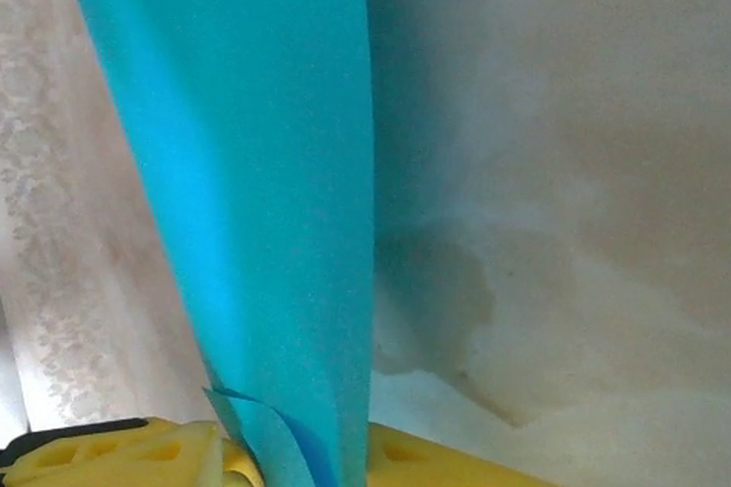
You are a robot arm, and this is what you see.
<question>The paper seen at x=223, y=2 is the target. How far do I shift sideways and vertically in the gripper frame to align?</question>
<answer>left 1.0 centimeters / up 6.1 centimeters</answer>
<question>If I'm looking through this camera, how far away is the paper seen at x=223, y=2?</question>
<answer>10.6 centimeters</answer>
